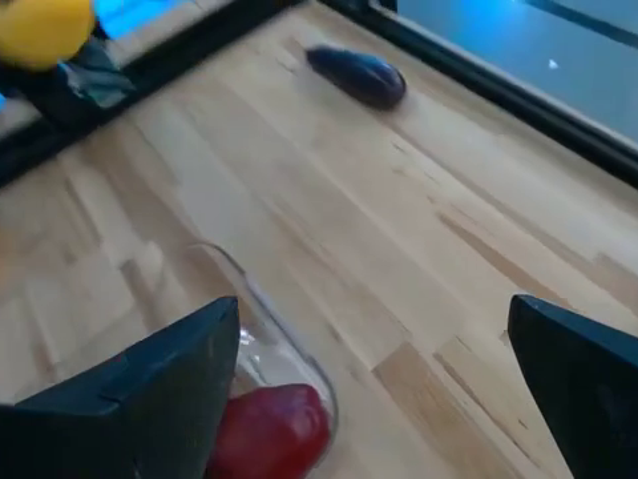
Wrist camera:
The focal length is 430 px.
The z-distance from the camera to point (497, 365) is twelve inches.
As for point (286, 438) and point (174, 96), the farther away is point (174, 96).
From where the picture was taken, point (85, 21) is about eleven inches away.
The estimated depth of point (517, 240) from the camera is fourteen inches.
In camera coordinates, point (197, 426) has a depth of three inches.
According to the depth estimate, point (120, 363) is three inches from the camera.
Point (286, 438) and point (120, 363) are nine inches apart.
